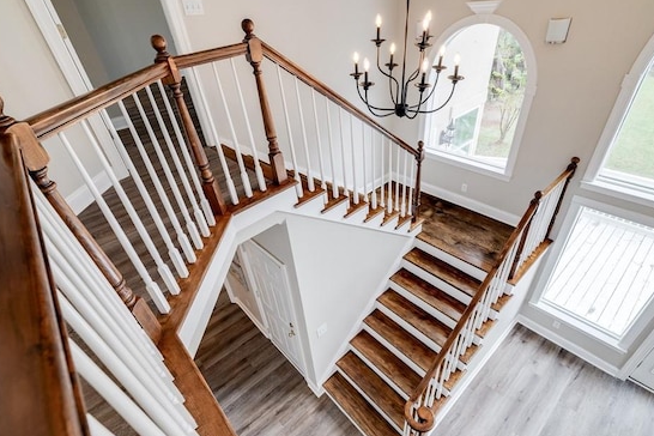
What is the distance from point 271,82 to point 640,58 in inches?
120

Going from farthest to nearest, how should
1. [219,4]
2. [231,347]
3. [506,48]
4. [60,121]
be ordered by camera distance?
1. [231,347]
2. [506,48]
3. [219,4]
4. [60,121]

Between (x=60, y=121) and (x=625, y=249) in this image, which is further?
(x=625, y=249)

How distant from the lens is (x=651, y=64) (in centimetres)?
260

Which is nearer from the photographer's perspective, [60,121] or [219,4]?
[60,121]

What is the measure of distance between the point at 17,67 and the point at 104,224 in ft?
3.79

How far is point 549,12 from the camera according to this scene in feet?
9.74

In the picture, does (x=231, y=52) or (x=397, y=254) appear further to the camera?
(x=397, y=254)

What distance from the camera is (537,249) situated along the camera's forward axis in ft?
11.7

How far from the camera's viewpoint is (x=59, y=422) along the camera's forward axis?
284mm

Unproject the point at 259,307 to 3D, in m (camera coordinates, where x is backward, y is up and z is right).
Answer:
(-4.07, -1.14, -0.86)

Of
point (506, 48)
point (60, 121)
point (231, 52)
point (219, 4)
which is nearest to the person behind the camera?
point (60, 121)

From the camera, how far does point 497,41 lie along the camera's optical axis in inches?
139

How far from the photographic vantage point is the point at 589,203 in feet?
10.4

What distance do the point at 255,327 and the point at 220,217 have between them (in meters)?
2.98

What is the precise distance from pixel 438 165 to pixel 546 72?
5.12 ft

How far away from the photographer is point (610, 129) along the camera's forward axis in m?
2.88

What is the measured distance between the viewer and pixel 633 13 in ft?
8.45

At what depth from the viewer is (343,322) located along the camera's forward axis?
362cm

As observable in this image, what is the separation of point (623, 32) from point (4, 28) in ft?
14.6

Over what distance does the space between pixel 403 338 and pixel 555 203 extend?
213 centimetres

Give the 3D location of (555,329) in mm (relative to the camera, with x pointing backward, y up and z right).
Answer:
(-3864, -1355, 2745)

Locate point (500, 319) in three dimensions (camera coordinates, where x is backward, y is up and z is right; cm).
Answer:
(-338, -107, 182)
